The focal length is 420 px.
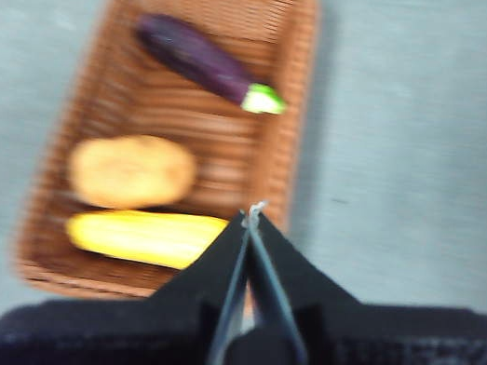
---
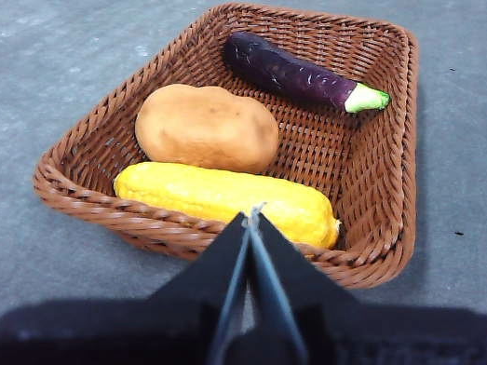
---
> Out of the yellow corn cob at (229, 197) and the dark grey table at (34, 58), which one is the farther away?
dark grey table
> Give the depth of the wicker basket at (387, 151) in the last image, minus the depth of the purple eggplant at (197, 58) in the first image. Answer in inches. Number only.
-4.9
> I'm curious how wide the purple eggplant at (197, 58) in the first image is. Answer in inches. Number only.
1.5
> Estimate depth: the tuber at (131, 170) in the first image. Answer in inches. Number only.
12.4
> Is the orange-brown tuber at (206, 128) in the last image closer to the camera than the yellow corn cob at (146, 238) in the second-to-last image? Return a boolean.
true
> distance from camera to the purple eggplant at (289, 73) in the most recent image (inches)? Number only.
13.3
